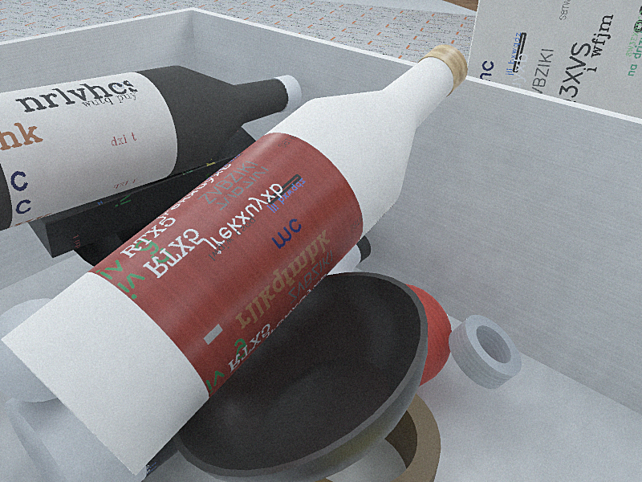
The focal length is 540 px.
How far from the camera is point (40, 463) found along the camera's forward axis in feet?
1.094

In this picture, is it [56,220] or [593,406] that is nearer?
[56,220]

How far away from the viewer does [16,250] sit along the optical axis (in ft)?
1.695

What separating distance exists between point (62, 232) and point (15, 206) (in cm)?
8.0

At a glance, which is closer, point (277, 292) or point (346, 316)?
point (277, 292)

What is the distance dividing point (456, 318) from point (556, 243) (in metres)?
0.131

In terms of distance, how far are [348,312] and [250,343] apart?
76 millimetres

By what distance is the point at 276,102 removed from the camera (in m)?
0.459

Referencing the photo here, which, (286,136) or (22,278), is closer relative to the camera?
(286,136)

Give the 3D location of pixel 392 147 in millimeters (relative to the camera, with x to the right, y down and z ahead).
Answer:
(37, -48, 277)

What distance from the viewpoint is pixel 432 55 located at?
0.347 m

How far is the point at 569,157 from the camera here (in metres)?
0.371

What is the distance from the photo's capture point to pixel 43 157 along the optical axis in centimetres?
30.2

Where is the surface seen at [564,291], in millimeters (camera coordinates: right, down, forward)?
(188, 39, 417)

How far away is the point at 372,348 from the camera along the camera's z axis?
280mm

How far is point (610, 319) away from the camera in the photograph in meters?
0.402

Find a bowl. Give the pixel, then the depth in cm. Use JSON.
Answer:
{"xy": [315, 386], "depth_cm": 28.0}

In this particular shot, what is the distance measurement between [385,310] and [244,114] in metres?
0.224

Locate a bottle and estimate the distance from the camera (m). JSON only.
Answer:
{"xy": [119, 133], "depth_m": 0.333}
